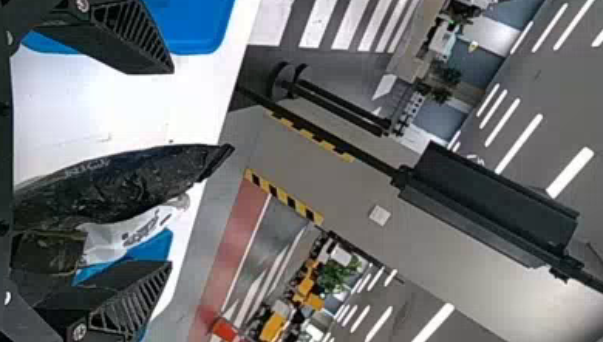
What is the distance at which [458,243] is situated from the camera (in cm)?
228.4

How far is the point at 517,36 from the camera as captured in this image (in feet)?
32.591

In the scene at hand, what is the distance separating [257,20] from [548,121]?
4905 mm

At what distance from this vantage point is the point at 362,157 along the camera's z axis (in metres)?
1.656

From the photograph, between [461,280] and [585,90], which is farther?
[585,90]

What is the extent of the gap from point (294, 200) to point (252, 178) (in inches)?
16.33

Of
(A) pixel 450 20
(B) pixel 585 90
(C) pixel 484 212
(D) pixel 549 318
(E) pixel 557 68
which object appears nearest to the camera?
(C) pixel 484 212

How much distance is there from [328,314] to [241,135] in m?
8.712

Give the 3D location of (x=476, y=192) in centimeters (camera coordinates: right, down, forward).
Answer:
(81.1, 10.0, 156.1)

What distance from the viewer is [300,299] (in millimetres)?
9068

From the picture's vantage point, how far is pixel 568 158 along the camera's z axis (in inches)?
148.86

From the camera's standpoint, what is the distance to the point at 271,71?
2.371m

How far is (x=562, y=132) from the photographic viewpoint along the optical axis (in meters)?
4.280

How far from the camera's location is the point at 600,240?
260.5 cm

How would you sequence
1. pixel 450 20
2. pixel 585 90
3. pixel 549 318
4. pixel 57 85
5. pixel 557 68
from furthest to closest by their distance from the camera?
pixel 450 20 > pixel 557 68 > pixel 585 90 > pixel 549 318 > pixel 57 85

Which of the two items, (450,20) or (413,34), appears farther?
(450,20)

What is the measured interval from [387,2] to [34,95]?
167.55 inches

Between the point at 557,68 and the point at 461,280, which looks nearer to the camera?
the point at 461,280

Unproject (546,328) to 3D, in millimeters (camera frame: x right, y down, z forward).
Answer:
(1588, 1025, 2199)

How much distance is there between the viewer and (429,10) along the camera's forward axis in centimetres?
590.9

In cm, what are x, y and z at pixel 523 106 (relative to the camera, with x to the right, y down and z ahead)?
(438.3, -128.9, 664.3)

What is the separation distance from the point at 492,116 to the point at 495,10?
3.820 m

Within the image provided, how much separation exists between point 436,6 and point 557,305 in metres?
5.359
